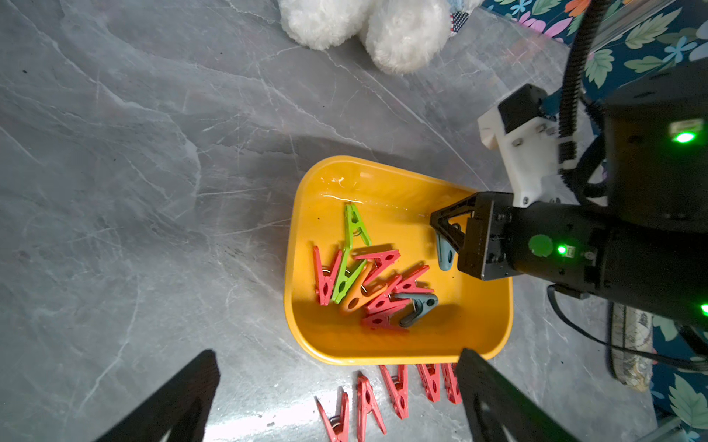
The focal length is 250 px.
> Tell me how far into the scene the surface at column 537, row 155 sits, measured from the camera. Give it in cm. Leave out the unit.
18.7
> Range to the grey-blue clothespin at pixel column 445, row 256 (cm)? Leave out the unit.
29.6
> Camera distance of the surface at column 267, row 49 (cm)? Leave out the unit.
28.7
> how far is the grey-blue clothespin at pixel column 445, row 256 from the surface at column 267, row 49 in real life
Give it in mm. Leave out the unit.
310
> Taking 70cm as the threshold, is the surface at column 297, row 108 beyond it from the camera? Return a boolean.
False
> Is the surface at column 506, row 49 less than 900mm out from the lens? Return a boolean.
True
